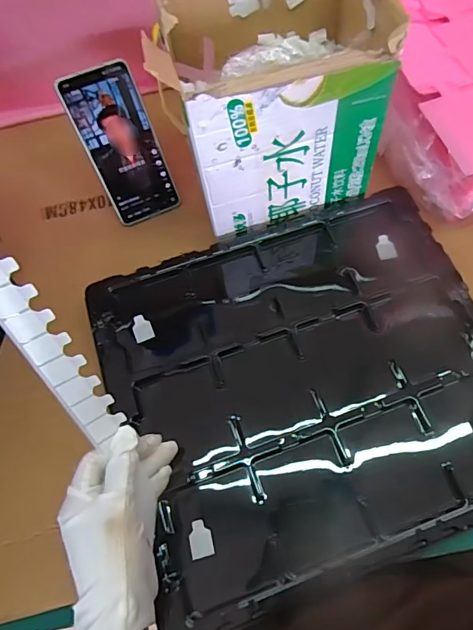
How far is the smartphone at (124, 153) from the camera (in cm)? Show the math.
Opposite edges: (89, 69), (150, 218)
Real span across the line of sight ≈ 17.9 cm
Span in pixels = sqrt((150 - 89)^2 + (218 - 69)^2) = 161 px
Focal length ≈ 440 px
Depth = focal length * real span / span in pixels = 440 * 17.9 / 161 = 48.9 cm
